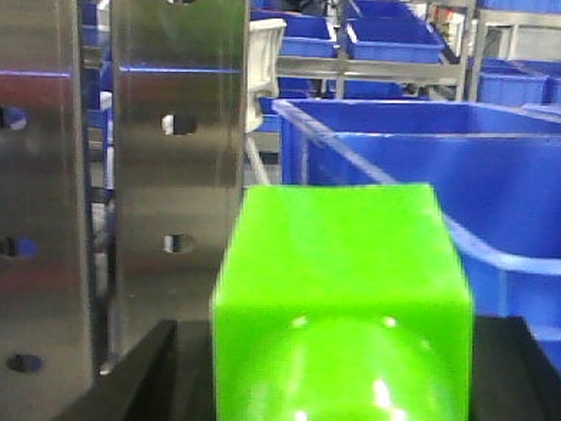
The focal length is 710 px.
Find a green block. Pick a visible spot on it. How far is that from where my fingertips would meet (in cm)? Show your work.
Where the fingertips would meet: pixel (327, 341), depth ≈ 12.0 cm
Green block: pixel (342, 272), depth ≈ 9.5 cm
Forward = object depth − fingertip depth = 9.5 − 12.0 = -2.5 cm
Right of the fingertips ≈ 0.2 cm
Down from the fingertips ≈ -1.6 cm
Straight-line distance = √(forward² + right² + down²) = √((-2.5)² + 0.2² + (-1.6)²) = 3.0 cm
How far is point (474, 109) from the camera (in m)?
0.996
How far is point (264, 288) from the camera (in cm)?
9.2
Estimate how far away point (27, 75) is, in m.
0.241
